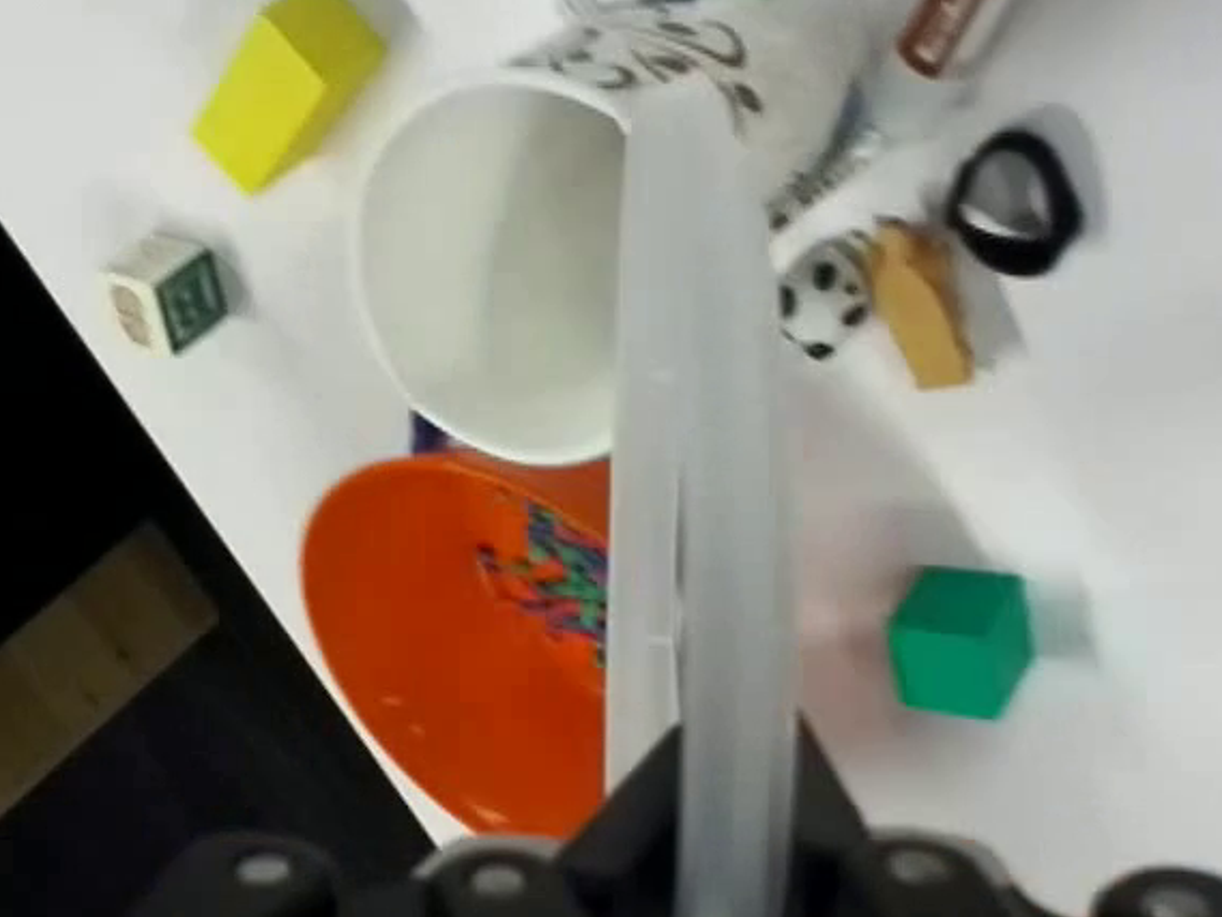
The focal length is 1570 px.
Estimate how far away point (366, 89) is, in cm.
48.3
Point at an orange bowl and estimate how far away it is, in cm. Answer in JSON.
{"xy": [458, 535], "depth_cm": 55.1}
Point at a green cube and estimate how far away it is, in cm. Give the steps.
Pixel: (965, 632)
Endpoints: (887, 636), (1032, 650)
Span in the image = √((1032 - 887)² + (650 - 636)²) = 146 px
Physical span ≈ 4.1 cm
Depth = focal length × physical span / span in the image = 1570 × 4.1 / 146 = 44.1 cm
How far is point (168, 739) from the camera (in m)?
2.634
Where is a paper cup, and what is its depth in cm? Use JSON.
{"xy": [497, 177], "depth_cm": 33.6}
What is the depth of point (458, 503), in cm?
53.2
